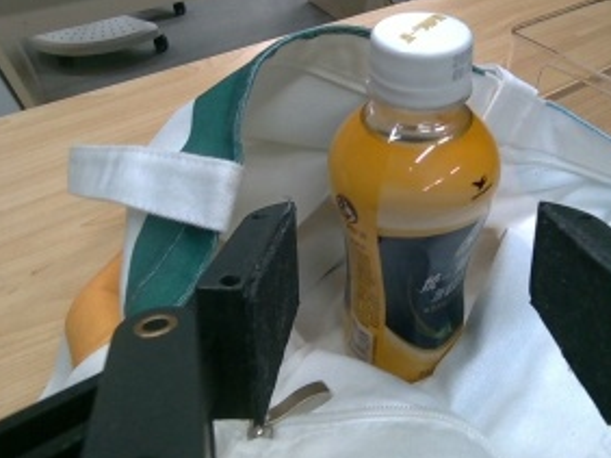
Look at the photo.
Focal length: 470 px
A graduated filter darkens the photo progressively toward its bottom edge. Which of the bottle seen at (412, 155) or the white cap seen at (419, 42) gets darkened more?
The bottle

Working up from the photo's lower edge, would the white cap seen at (419, 42) be met sooner than the bottle seen at (412, 155)?
No

Suppose someone pokes the bottle seen at (412, 155) so it slides left in the picture; does it go away from the centre or toward the centre of the frame?
Toward the centre

Which way should the wrist camera pan, right or left, to bring the white cap seen at (419, 42) to the middle of the image?
Right

